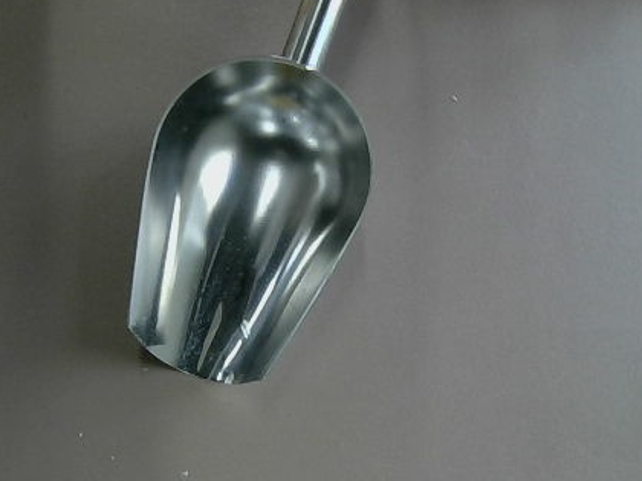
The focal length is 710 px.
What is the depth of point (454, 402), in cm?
34.6
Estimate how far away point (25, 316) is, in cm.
34.0
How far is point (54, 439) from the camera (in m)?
0.34
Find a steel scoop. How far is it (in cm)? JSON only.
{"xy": [251, 261], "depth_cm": 32.4}
